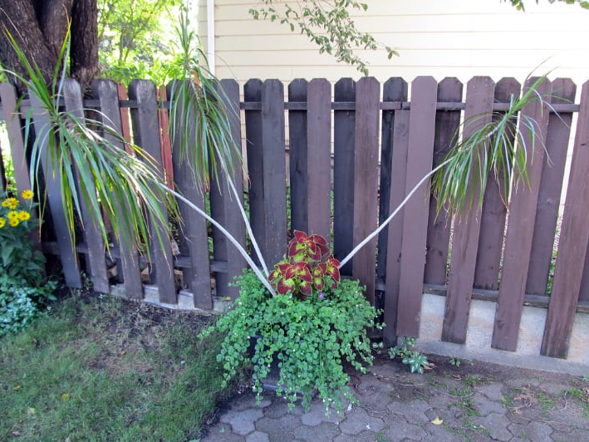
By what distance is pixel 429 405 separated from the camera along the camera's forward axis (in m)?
2.28

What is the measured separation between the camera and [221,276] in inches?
119

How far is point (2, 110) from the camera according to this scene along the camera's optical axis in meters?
3.04

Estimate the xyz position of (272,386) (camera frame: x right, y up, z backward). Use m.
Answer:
(-0.12, -0.92, -2.41)

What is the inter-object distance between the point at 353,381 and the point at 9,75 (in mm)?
3197

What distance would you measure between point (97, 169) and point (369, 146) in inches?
55.7

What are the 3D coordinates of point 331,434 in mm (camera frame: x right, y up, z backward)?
(182, -1036, -2111)

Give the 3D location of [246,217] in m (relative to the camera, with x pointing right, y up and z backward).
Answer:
(-0.30, 0.02, -2.70)

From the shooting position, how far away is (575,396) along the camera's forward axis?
91.2 inches

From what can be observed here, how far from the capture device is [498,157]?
223cm

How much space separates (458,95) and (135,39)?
6.73 metres

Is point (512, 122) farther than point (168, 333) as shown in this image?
No

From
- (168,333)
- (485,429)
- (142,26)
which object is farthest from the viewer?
(142,26)

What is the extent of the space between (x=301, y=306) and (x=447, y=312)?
978 millimetres

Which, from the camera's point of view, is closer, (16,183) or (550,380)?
(550,380)

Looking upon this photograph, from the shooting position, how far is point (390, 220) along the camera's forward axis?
8.42ft

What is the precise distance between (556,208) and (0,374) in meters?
3.21

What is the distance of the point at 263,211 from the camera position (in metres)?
2.80

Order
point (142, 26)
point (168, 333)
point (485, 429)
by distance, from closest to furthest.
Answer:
point (485, 429) → point (168, 333) → point (142, 26)

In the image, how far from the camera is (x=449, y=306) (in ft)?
8.40

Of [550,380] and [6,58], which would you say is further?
[6,58]

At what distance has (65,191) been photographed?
1896 millimetres

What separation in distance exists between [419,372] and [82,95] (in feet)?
9.12
